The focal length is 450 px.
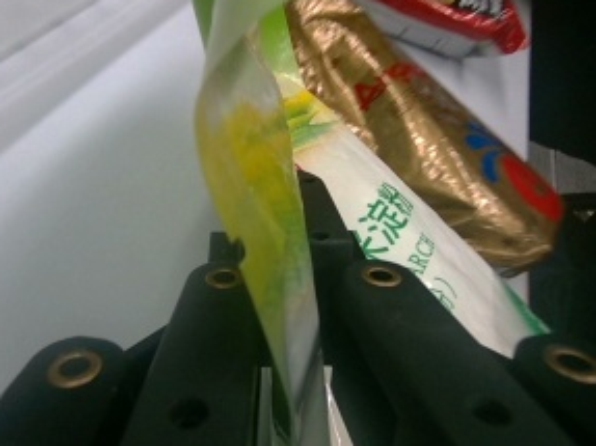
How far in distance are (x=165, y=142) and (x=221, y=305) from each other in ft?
0.420

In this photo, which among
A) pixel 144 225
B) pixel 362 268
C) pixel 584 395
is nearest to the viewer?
pixel 584 395

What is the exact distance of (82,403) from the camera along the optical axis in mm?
52

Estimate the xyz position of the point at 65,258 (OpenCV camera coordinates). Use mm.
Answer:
(-75, 11, 139)

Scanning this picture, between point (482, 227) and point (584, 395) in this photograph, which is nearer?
point (584, 395)

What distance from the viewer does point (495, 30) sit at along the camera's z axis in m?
0.276

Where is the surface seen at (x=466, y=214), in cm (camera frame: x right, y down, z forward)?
(6.6, -0.3, 18.7)

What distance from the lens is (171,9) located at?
0.233 m

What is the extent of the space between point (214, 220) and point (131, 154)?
43mm

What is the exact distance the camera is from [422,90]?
0.688ft

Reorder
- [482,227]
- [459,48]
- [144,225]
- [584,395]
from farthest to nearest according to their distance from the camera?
[459,48] → [482,227] → [144,225] → [584,395]

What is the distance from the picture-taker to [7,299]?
0.125 meters

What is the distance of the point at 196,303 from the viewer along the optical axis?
71 mm

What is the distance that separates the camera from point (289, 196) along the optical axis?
0.321ft

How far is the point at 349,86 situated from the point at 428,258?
0.330 feet

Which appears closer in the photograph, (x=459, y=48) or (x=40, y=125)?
(x=40, y=125)

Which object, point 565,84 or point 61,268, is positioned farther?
point 565,84

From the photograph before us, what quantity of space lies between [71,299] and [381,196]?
0.338 ft

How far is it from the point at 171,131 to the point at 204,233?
0.169 ft

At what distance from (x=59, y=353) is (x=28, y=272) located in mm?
89

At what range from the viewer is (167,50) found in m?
0.213

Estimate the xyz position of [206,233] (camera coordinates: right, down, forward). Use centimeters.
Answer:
(-3.4, 0.4, 16.5)

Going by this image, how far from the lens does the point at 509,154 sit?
0.712 ft
